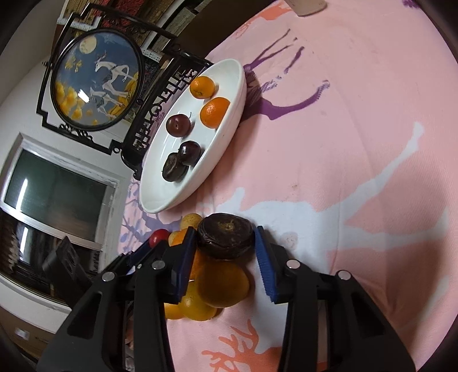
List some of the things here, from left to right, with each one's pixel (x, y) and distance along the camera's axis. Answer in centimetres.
1. white oval plate: [157, 195], 26.7 cm
2. orange fruit: [172, 311], 13.2 cm
3. dark plum: [173, 170], 21.7 cm
4. dark plum: [178, 125], 25.7 cm
5. black metal frame: [183, 66], 36.7 cm
6. dark plum: [189, 152], 20.0 cm
7. orange fruit: [191, 305], 11.2 cm
8. orange fruit: [200, 259], 11.7 cm
9. orange fruit: [201, 87], 24.1 cm
10. orange fruit: [211, 114], 17.6 cm
11. orange fruit: [219, 284], 9.7 cm

